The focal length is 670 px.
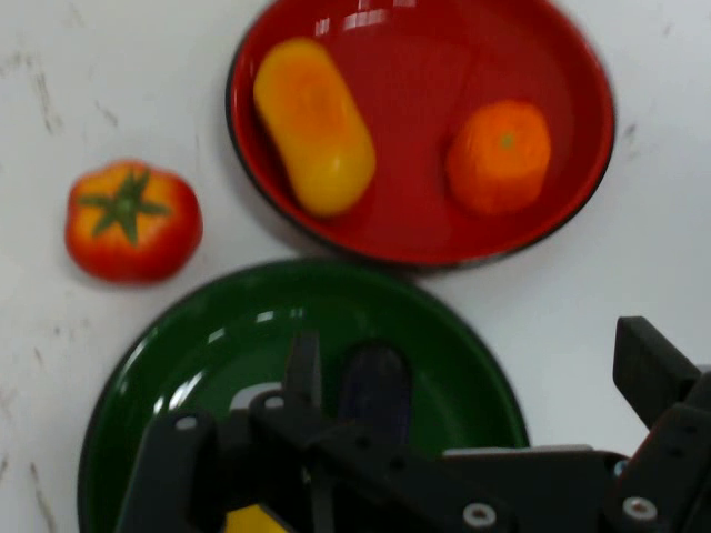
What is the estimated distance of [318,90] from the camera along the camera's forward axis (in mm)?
400

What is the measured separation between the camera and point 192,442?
0.395 feet

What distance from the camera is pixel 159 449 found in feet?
0.391

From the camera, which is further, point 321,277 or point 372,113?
point 372,113

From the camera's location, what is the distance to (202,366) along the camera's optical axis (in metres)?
0.371

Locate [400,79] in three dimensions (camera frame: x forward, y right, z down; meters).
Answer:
(0.459, 0.030, -0.127)

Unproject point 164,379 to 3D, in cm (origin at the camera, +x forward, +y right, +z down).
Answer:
(36.2, -10.3, 6.1)

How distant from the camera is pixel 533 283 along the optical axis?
40.3 centimetres

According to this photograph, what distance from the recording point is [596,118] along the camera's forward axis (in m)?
0.418

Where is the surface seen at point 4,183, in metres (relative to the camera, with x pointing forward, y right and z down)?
(0.420, -0.217, -0.051)

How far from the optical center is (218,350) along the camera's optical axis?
37.4 centimetres

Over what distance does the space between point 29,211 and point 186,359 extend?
0.143 m

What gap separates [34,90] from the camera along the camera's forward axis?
45.0 centimetres

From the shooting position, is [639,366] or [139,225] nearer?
[639,366]

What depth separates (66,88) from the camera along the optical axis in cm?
45.2

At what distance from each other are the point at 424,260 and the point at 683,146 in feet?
0.679

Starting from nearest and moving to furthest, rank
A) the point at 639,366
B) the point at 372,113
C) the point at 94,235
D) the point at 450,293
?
the point at 639,366 → the point at 94,235 → the point at 450,293 → the point at 372,113

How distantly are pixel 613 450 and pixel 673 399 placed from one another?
240 mm

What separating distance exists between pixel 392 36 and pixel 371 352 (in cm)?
24.4

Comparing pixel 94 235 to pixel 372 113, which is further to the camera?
pixel 372 113

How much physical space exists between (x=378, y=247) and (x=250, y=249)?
0.078m

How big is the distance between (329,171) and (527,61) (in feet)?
0.580

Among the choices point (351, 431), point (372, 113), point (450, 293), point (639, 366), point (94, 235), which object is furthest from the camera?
point (372, 113)
